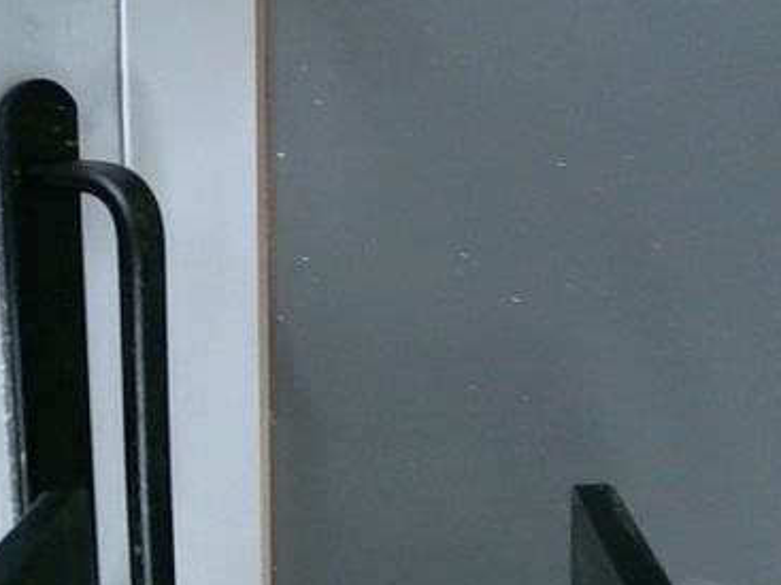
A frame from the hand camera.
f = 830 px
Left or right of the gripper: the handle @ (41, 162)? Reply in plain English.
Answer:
To bring the tool in line with the handle @ (41, 162), nudge it left.
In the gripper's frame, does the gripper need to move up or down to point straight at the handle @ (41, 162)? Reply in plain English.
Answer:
To aim directly at the handle @ (41, 162), the end effector must shift, in its own frame, up.
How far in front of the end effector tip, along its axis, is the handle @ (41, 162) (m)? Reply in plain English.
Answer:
Measured along the approach axis, the fingertips are short of the handle @ (41, 162) by 0.053 m.
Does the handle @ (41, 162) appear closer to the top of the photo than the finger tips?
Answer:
Yes.
